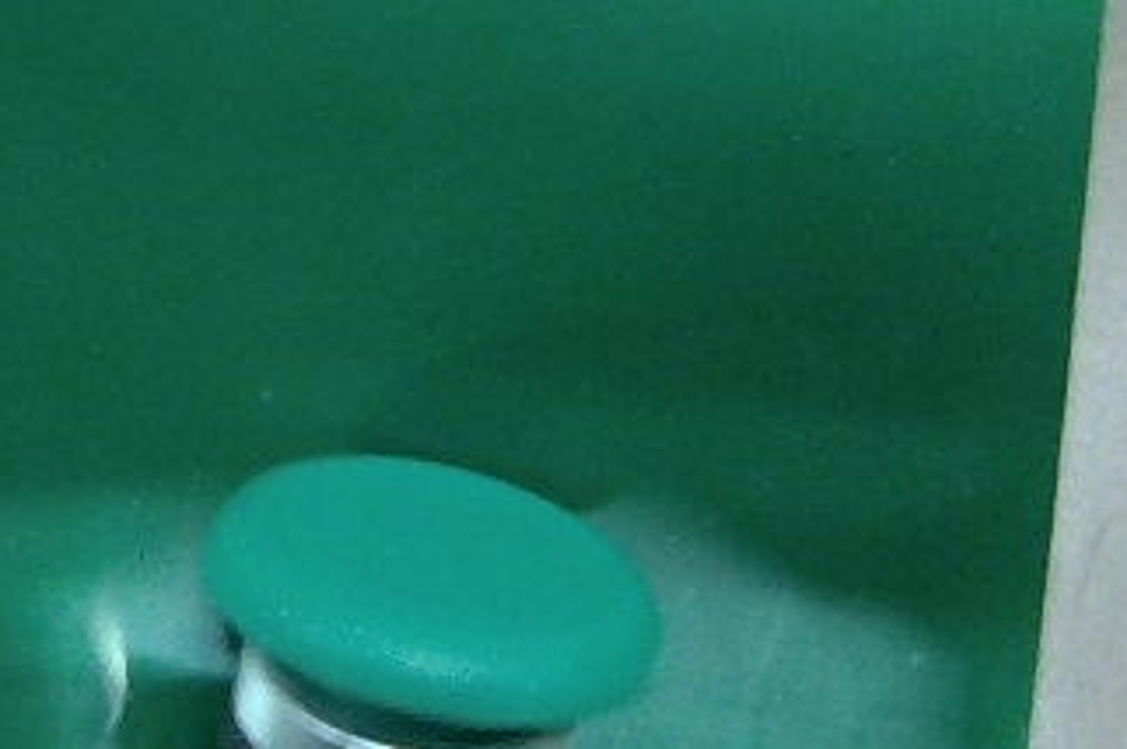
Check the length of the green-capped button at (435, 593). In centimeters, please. I'd guess 4.1 centimeters.
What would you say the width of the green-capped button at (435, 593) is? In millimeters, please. About 22 millimeters across.
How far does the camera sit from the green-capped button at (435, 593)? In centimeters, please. Looks like 14.0 centimeters.
